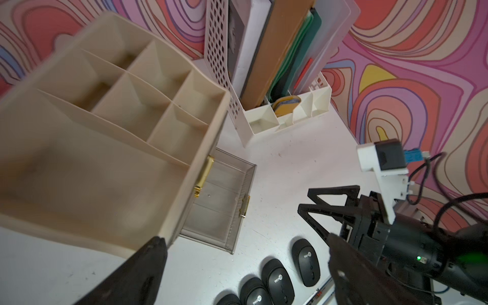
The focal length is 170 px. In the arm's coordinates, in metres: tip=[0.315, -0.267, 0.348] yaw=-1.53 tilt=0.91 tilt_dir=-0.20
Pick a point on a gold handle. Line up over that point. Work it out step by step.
Gold handle: pixel (211, 162)
Going straight down, the gripper lands at: (202, 232)
Gap right in the image ≈ -0.012 m (measured in the arm's xy plane; from this camera angle, the point appears right of the landing spot)
Gap up in the image ≈ 0.084 m
Image right, in the arm's axes = (cos(yaw), sin(yaw)) = (cos(-1.53), sin(-1.53)) = (0.041, -0.999)
Image up, in the arm's axes = (-sin(yaw), cos(yaw)) = (0.999, 0.041)
Move = gap right * image right + gap up * image up = -0.012 * (0.041, -0.999) + 0.084 * (0.999, 0.041) = (0.083, 0.015) m
Target = tip + move = (0.315, -0.267) + (0.083, 0.015) = (0.398, -0.252) m
Length of the move = sqrt(0.083^2 + 0.015^2) = 0.084 m
Lined up to begin with (within 0.02 m)? 0.084 >= 0.02, so no
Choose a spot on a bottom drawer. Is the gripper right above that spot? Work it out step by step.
Bottom drawer: pixel (219, 207)
Going straight down, the gripper lands at: (202, 232)
Gap right in the image ≈ 0.036 m
Gap up in the image ≈ 0.054 m
Image right, in the arm's axes = (cos(yaw), sin(yaw)) = (cos(-1.53), sin(-1.53)) = (0.041, -0.999)
Image up, in the arm's axes = (-sin(yaw), cos(yaw)) = (0.999, 0.041)
Move = gap right * image right + gap up * image up = 0.036 * (0.041, -0.999) + 0.054 * (0.999, 0.041) = (0.055, -0.034) m
Target = tip + move = (0.315, -0.267) + (0.055, -0.034) = (0.370, -0.301) m
Length of the move = sqrt(0.055^2 + (-0.034)^2) = 0.065 m
Lined up (within 0.02 m)? 0.065 >= 0.02, so no
